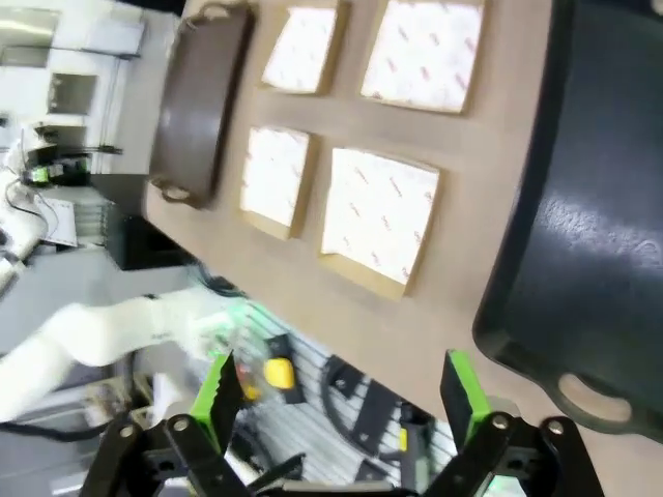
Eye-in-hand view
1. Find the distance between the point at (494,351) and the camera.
About 32.8 cm
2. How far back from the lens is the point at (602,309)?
About 27.3 cm
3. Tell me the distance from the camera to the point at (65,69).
About 291.1 cm
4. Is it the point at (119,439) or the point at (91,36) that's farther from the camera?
The point at (91,36)
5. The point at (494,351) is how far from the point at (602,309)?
About 11.2 cm
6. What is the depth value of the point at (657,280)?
About 23.7 cm
